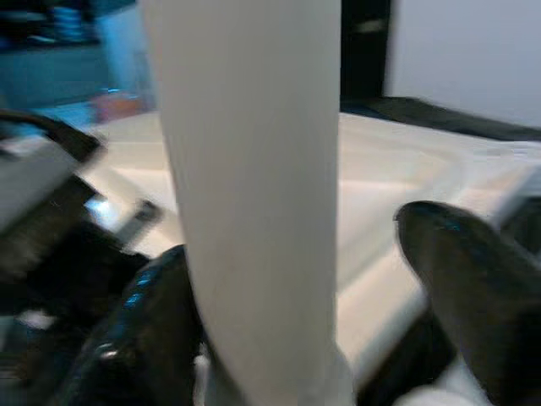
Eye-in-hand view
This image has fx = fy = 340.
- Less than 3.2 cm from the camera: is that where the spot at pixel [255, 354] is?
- no
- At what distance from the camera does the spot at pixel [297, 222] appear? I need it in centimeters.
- It's 6.3 cm away.
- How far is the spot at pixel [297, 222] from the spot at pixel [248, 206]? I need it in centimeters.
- Straight line: 1.0 cm.
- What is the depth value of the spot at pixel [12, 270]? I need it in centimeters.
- 9.6 cm.
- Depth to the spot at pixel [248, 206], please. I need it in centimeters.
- 6.0 cm or so.
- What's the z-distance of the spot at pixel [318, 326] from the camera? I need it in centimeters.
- 7.4 cm from the camera.
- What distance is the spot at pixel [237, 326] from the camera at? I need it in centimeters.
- Around 6.8 cm.
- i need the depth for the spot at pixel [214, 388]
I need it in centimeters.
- It's roughly 7.4 cm from the lens.
